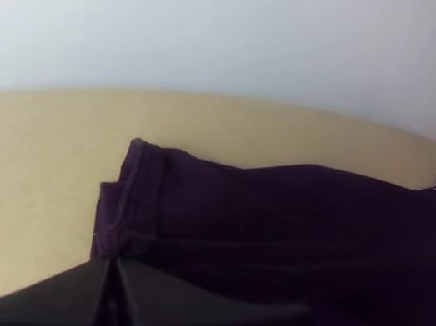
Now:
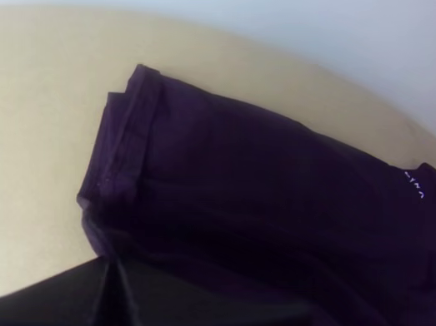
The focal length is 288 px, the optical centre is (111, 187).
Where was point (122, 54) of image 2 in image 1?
[113, 132]
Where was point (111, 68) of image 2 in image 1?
[102, 149]
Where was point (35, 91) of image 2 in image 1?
[18, 181]
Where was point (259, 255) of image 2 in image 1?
out of view
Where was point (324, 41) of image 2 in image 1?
[318, 80]
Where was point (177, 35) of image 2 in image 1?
[170, 104]
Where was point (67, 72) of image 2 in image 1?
[54, 158]
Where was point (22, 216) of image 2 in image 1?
out of view
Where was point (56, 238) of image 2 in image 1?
out of view
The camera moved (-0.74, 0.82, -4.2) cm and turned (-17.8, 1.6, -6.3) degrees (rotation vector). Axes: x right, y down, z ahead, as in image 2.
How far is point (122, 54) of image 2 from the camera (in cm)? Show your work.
In image 1: (113, 132)
Lens distortion: too large to triangulate
Depth by eye ≈ 31.0 cm
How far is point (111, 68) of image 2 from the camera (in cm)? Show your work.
In image 1: (102, 149)
Lens distortion: too large to triangulate
Depth by eye ≈ 29.5 cm
